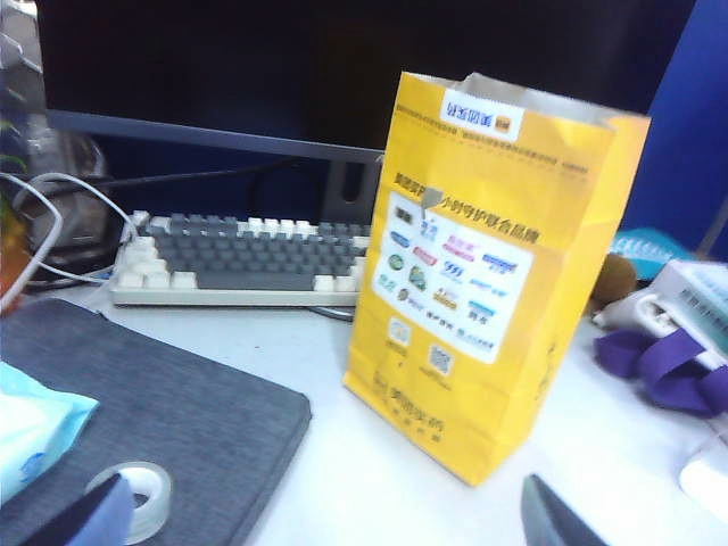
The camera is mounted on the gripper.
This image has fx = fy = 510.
The depth of the grey mat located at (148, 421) is 37.2cm.
In reality, the bag is 16.5cm wide.
A ruler laid along the bag would read about 29.3cm.
